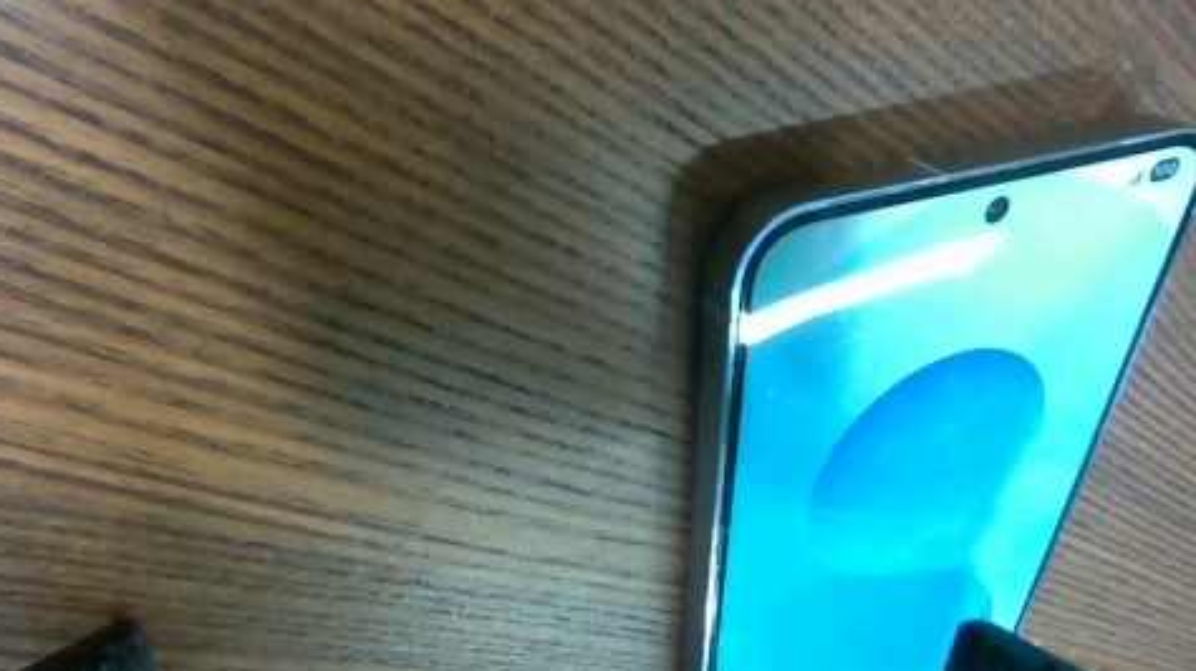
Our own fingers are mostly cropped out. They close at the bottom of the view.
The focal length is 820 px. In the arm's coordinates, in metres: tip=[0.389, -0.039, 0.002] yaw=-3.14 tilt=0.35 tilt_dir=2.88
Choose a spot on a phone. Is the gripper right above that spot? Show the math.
Phone: pixel (934, 296)
Where the gripper would land: (500, 558)
Error right in the picture ≈ 0.054 m
Error up in the picture ≈ 0.034 m
Picture right, in the arm's axes = (cos(yaw), sin(yaw)) = (cos(-3.14), sin(-3.14)) = (-1.000, -0.002)
Picture up, in the arm's axes = (-sin(yaw), cos(yaw)) = (0.002, -1.000)
Move = error right × picture right + error up × picture up = 0.054 × (-1.000, -0.002) + 0.034 × (0.002, -1.000) = (-0.054, -0.034) m
New position = tip + move = (0.389, -0.039) + (-0.054, -0.034) = (0.335, -0.073) m
Distance to move = √((-0.054)² + (-0.034)²) = 0.064 m
Lined up (within 0.02 m)? 0.064 ≥ 0.02, so no
